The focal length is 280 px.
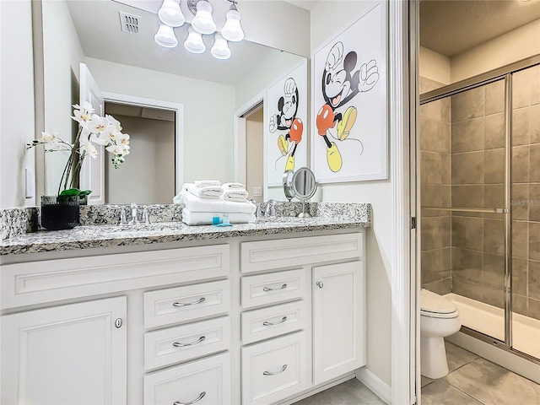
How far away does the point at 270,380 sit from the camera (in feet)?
4.13

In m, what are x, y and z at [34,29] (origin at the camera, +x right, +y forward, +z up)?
(-1.02, 1.21, 0.75)

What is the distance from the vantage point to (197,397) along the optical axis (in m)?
1.09

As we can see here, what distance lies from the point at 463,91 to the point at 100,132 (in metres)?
2.75

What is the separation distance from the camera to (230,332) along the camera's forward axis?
1.16 metres

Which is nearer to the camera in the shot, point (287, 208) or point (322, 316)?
point (322, 316)

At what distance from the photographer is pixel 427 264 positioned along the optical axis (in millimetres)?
2531

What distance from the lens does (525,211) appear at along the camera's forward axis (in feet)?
7.14

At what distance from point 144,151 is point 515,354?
2.48 m

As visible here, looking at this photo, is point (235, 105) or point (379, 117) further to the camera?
point (235, 105)

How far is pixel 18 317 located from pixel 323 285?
1.16 metres

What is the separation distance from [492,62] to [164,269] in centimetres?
294

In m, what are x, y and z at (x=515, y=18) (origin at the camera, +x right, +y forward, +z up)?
(1.78, 2.03, 1.33)

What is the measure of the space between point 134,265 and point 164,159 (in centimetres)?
79

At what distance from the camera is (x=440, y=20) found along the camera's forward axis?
2.07 m

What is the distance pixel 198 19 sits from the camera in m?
1.61

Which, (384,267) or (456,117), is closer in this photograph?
(384,267)

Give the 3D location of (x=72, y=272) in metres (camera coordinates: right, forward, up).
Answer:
(-0.64, 0.90, -0.23)

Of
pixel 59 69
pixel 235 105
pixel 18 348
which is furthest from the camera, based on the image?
pixel 235 105

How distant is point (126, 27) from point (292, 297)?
5.43 feet

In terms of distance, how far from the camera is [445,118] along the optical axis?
8.38 ft

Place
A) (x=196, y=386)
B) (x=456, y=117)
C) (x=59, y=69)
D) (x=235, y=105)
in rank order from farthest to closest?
(x=456, y=117)
(x=235, y=105)
(x=59, y=69)
(x=196, y=386)

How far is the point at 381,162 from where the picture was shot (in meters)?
1.45
